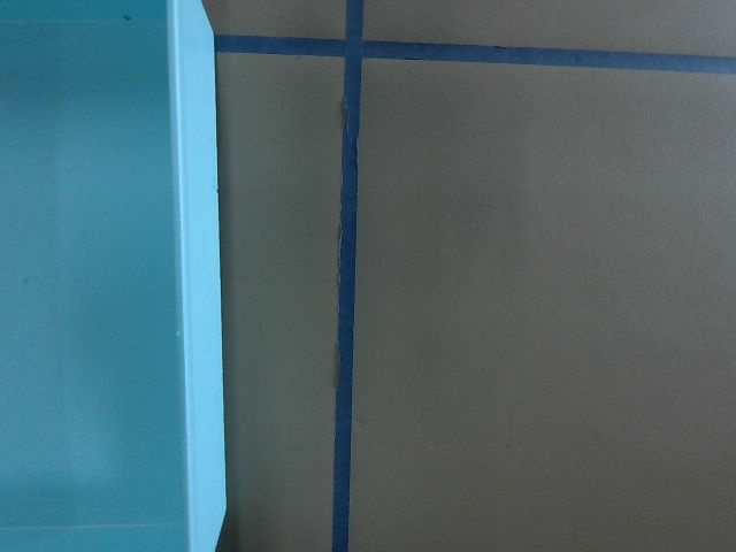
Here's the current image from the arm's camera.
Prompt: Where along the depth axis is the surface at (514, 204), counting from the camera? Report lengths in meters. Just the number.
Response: 0.334

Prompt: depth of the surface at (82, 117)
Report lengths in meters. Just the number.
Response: 0.315

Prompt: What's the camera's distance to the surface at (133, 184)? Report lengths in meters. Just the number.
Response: 0.318

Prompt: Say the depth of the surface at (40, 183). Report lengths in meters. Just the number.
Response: 0.315

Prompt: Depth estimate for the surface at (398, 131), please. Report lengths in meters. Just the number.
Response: 0.328

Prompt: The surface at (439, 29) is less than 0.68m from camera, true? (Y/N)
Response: Y

